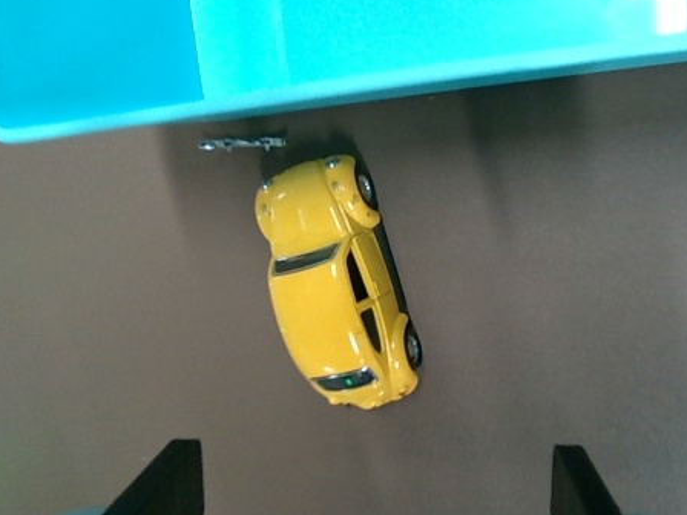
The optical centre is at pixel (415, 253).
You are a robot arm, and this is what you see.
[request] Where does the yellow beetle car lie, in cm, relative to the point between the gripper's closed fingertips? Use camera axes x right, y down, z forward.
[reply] (-2.0, -5.0, 6.2)
